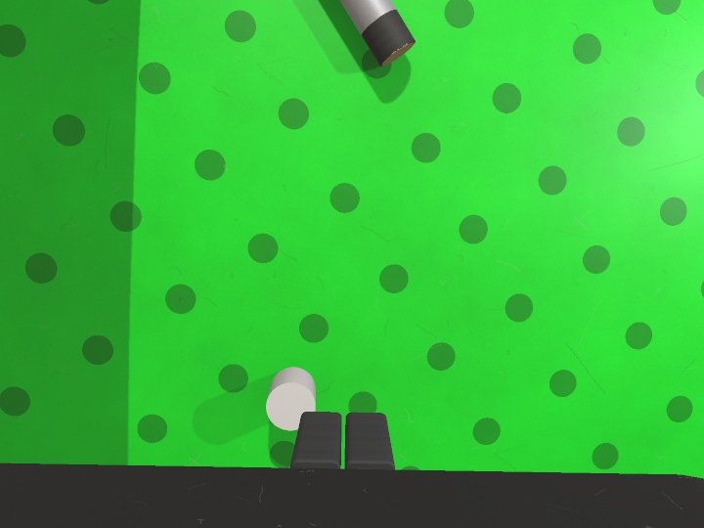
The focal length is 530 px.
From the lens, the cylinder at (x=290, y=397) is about 8.9 inches away.
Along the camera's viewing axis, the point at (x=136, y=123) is 9.3 inches out.
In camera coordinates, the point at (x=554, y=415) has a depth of 10.3 inches.
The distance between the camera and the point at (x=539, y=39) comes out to 9.7 inches.
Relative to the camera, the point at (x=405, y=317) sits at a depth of 9.9 inches.
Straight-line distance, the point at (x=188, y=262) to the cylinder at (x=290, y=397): 3.0 inches.
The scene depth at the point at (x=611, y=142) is 9.9 inches.
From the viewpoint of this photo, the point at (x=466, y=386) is 10.1 inches away.
